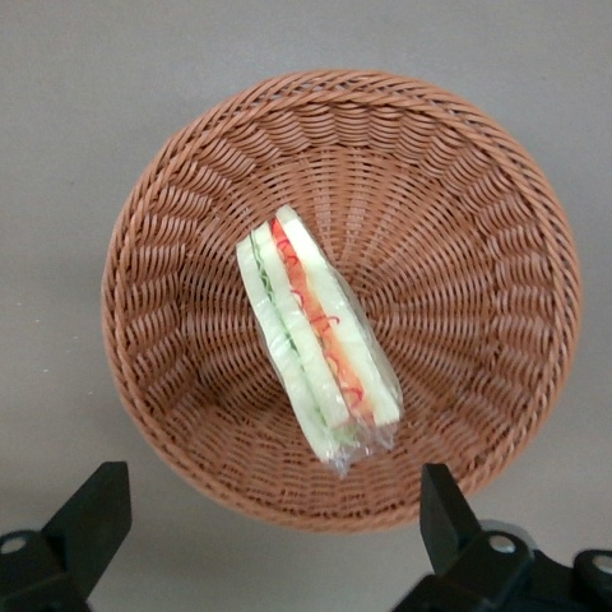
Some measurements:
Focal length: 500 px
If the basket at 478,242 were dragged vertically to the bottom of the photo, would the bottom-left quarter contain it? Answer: No.
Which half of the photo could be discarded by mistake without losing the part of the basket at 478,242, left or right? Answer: Left.
